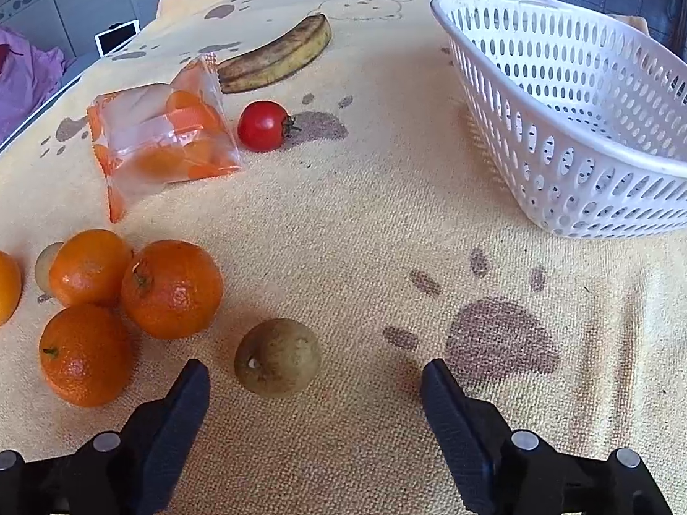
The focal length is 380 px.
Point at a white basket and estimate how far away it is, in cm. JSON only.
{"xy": [603, 155], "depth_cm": 7.9}
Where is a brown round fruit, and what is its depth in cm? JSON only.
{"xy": [277, 359], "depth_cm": 11.4}
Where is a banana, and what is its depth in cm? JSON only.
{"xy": [280, 57], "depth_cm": 24.0}
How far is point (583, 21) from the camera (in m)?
0.160
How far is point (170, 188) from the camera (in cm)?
20.4
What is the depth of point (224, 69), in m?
0.246
